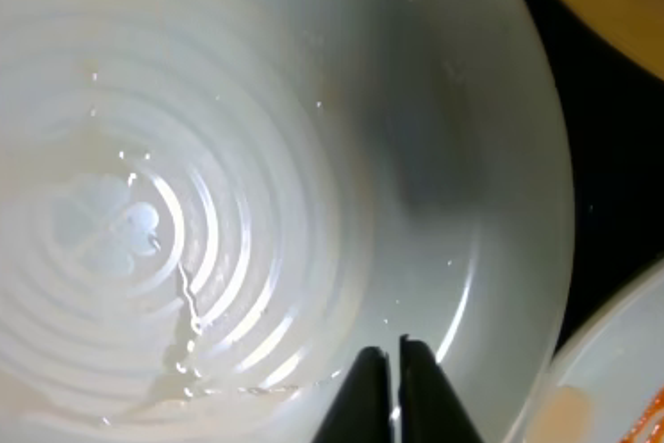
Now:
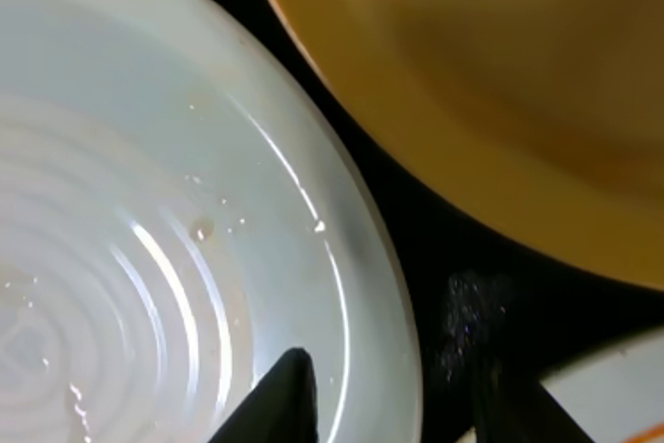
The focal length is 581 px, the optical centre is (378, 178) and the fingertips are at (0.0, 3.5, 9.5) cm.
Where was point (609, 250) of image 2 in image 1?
out of view
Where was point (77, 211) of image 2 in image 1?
[196, 79]
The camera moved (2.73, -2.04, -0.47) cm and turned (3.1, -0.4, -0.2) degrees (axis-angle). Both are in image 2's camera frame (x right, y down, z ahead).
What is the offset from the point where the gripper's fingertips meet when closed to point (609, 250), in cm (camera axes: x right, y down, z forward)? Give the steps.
In image 1: out of view, so can't triangulate
Depth by eye ~ 10.7 cm
Right of the camera = (x - centre x) * depth / focal length = (609 - 378) * 10.7 / 581 = 4.3 cm
Down from the camera = (y - centre y) * depth / focal length = (250 - 178) * 10.7 / 581 = 1.3 cm
Offset = (right, down, depth) - fingertips = (4.3, 1.3, 10.7) - (0.0, 3.5, 9.5) = (4.3, -2.2, 1.2) cm
Would closing now pinch that exact spot? no
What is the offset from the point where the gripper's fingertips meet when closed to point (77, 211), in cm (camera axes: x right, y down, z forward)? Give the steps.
In image 1: (196, 79)
Lens distortion: small
Without the rotation = (196, 79) rotated by (-3.1, 0.4, 0.2) degrees = (202, 111)
Disparity in x = 202 - 77 = 125 px
Pixels from centre = 202 - 378 = -176 px
Depth = (focal length * move right - pixels from centre * move ahead) / disparity = (581 * 2.73 - (-176) * (-0.47)) / 125 = (1586.13 - 82.72) / 125 = 1503.41 / 125 = 12.0 cm
Right of the camera = (x - centre x) * depth / focal length = (77 - 378) * 12.0 / 581 = -6.2 cm
Down from the camera = (y - centre y) * depth / focal length = (211 - 178) * 12.0 / 581 = 0.7 cm
Offset = (right, down, depth) - fingertips = (-6.2, 0.7, 12.0) - (0.0, 3.5, 9.5) = (-6.2, -2.8, 2.5) cm
Would closing now pinch that exact spot? no
